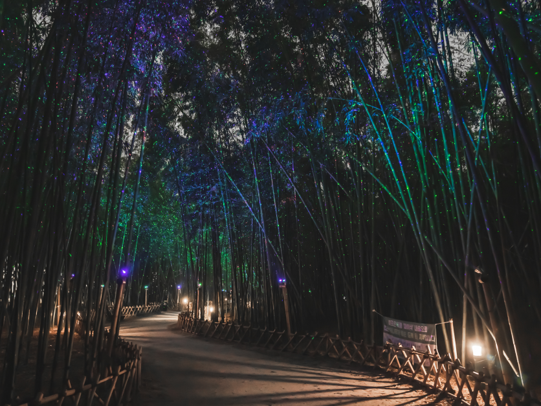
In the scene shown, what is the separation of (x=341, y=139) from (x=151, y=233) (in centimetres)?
1038

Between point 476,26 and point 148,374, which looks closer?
point 476,26

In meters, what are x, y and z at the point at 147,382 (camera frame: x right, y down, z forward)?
(-1.41, 2.05, 4.17)

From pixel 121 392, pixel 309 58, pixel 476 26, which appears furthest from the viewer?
pixel 309 58

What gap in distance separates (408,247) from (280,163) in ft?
8.15

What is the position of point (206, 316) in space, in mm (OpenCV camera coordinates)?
(-2317, 4113, 13241)

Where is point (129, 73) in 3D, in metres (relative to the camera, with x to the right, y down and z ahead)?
(-1.62, -1.49, 4.20)

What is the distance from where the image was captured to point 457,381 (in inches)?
136

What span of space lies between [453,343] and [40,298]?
7.23 m

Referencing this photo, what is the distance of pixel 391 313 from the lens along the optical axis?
537 centimetres

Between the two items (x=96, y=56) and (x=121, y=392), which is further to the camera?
(x=96, y=56)

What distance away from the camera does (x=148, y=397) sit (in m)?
3.60

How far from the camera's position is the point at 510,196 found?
214 inches

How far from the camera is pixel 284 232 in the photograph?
743 cm

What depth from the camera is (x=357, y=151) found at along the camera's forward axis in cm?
504

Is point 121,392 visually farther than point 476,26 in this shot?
Yes

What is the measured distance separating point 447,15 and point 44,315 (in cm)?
477

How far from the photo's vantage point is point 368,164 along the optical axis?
18.0 ft

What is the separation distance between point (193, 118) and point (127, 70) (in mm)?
3845

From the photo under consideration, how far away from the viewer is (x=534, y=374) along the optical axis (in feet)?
14.6

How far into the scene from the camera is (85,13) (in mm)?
3326

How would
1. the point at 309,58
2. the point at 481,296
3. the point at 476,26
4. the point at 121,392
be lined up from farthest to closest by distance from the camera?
the point at 309,58, the point at 481,296, the point at 121,392, the point at 476,26

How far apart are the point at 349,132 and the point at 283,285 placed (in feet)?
10.0
